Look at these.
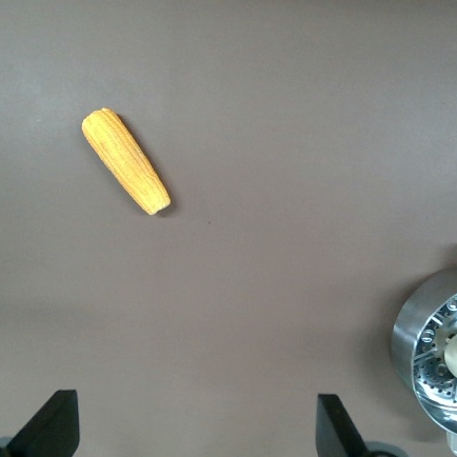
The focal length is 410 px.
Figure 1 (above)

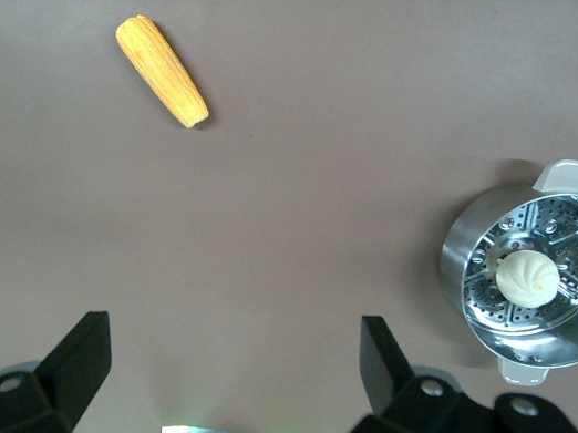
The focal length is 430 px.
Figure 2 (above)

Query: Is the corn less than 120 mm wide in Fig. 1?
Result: Yes.
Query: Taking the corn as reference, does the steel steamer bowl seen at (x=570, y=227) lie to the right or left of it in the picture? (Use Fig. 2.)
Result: right
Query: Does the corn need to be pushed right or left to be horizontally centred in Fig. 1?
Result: right
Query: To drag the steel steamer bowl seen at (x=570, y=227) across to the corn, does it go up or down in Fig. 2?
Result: up
